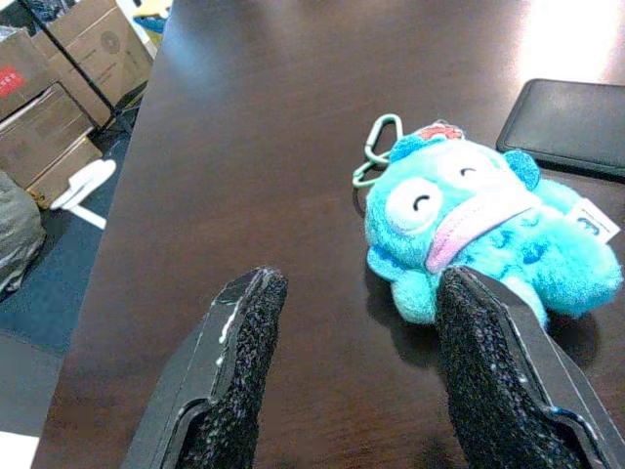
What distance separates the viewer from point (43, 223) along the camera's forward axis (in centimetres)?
140.7

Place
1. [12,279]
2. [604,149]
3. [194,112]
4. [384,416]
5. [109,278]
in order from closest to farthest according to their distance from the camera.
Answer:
[384,416], [604,149], [109,278], [194,112], [12,279]

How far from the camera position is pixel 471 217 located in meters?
0.14

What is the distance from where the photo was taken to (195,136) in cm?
28.2

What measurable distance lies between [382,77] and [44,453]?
0.27 m

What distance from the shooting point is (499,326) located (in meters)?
0.08

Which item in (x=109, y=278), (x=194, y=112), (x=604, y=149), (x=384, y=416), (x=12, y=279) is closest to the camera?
(x=384, y=416)

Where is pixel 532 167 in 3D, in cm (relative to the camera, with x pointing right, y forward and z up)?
(8.5, 15.6, 2.6)

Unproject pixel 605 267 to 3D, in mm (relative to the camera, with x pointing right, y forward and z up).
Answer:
(91, 124, -10)

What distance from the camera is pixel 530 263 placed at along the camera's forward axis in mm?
133

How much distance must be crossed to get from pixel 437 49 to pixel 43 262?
1.43 metres

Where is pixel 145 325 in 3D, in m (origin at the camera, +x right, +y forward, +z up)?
(-0.088, 0.201, -0.046)

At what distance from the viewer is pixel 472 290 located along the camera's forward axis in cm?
9.1

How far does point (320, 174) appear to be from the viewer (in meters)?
0.22

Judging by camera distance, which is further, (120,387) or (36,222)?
(36,222)

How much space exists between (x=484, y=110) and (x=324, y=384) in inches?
6.40

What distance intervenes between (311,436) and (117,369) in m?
0.10

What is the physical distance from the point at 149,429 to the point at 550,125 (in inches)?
8.26

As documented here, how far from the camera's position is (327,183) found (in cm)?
21.5

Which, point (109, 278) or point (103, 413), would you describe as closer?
point (103, 413)

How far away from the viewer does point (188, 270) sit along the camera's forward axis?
0.21 meters

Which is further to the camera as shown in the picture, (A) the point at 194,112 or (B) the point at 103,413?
(A) the point at 194,112
